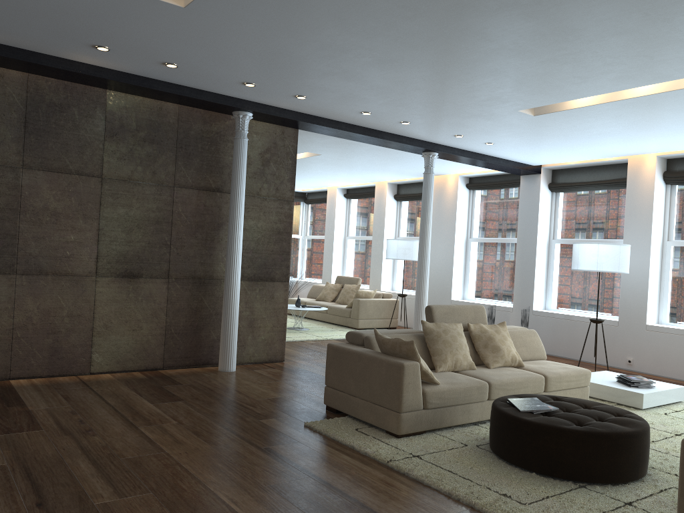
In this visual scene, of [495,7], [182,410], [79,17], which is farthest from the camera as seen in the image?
[182,410]

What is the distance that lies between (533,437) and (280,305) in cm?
405

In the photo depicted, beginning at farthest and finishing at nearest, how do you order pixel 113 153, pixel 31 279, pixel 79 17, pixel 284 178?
pixel 284 178 → pixel 113 153 → pixel 31 279 → pixel 79 17

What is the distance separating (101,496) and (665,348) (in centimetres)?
737

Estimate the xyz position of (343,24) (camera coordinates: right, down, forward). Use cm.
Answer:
(1, -164, 420)

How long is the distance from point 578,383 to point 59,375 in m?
5.10

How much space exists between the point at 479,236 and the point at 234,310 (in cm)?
592

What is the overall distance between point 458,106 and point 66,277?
434cm

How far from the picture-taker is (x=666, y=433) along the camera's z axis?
5.02 m

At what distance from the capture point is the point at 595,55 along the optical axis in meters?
4.51

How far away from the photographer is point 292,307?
10418mm

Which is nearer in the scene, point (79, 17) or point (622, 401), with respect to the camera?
point (79, 17)

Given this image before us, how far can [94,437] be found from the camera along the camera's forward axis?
409 centimetres

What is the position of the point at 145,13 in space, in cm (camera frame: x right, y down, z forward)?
(-139, -173, 421)

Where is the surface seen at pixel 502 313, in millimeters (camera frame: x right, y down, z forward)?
(2741, 974, 10106)

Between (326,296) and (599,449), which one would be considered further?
(326,296)

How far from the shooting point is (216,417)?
15.6ft

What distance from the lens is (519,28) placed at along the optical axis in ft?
13.4

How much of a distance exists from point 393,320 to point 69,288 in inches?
265

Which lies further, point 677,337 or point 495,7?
point 677,337

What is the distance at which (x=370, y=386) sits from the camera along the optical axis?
15.4 feet

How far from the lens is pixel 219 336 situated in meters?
6.84

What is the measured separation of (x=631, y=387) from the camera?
6.10m
